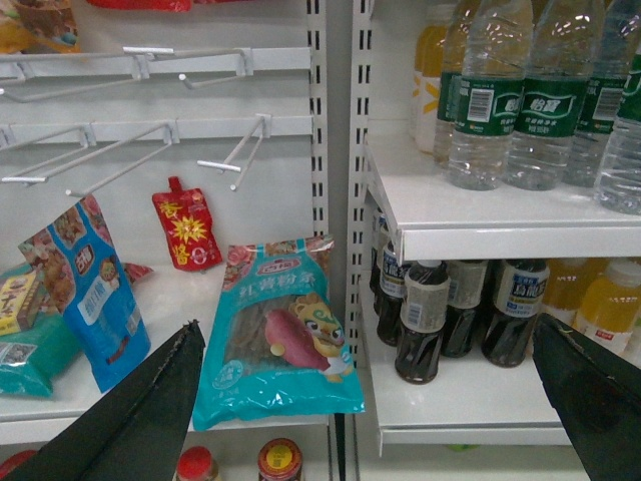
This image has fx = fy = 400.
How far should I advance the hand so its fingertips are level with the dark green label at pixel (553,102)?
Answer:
34.7 centimeters
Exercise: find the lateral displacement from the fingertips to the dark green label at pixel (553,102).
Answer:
22.2 centimeters right
